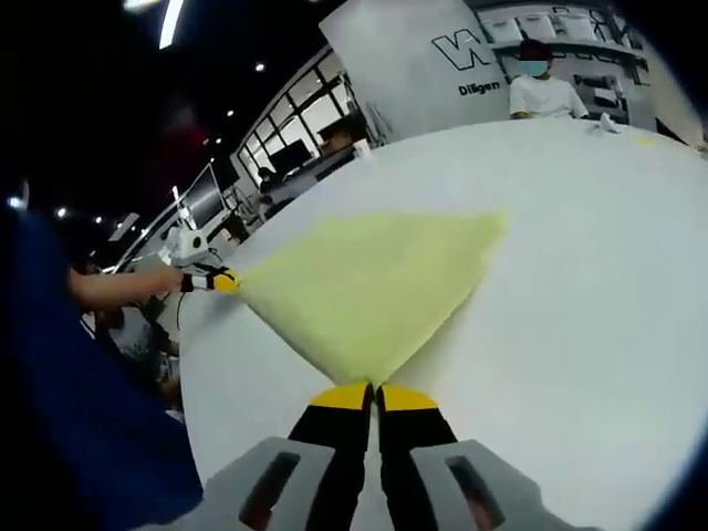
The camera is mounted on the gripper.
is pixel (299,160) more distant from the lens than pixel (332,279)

Yes

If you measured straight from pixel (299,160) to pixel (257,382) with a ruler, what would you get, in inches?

129.7in

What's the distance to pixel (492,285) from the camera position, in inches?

6.8in

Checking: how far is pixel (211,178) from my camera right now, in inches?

29.9in

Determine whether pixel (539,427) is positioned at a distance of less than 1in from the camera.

No

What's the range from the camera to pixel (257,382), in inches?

8.1in

